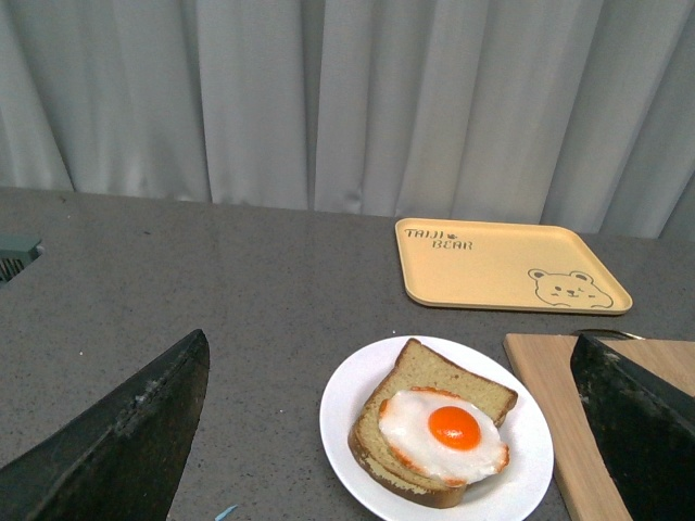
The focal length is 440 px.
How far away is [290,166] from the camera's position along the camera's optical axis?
28.83 inches

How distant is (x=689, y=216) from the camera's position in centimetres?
75.4

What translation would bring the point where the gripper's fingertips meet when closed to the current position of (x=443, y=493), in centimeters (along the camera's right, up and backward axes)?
(6.2, -14.5, -21.5)

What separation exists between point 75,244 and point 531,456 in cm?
65.3

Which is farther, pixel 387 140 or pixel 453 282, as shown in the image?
pixel 387 140

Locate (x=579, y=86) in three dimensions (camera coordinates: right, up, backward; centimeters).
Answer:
(35.7, 27.7, -65.9)

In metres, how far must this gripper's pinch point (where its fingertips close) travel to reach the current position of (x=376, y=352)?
0.344

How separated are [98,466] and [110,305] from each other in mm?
529

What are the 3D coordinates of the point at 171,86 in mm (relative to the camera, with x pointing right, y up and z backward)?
(-273, 281, -669)

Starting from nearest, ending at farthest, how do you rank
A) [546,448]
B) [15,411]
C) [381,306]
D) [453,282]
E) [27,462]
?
1. [27,462]
2. [546,448]
3. [15,411]
4. [381,306]
5. [453,282]

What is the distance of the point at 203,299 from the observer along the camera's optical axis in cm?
54.8

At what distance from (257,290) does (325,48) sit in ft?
1.168

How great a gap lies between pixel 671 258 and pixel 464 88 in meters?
0.448

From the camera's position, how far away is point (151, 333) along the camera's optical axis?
0.490 m

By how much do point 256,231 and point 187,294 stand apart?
18.5 cm

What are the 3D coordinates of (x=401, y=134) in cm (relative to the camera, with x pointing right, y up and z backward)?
(8.7, 21.3, -69.4)

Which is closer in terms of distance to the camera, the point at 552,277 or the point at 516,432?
the point at 516,432

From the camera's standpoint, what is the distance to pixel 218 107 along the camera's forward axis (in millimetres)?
680

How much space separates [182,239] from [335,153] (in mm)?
277

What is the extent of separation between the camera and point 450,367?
0.391 meters

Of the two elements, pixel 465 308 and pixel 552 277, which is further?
pixel 552 277

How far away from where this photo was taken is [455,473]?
0.323 meters

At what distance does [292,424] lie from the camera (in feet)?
1.304

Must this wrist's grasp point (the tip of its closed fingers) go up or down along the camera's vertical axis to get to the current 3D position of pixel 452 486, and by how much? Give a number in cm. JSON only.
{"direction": "down", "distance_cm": 14.1}

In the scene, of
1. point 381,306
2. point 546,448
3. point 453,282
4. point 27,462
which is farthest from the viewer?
point 453,282

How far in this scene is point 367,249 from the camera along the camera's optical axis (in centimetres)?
67.7

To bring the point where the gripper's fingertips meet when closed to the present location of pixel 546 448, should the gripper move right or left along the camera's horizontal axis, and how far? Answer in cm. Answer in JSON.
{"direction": "right", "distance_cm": 15.8}
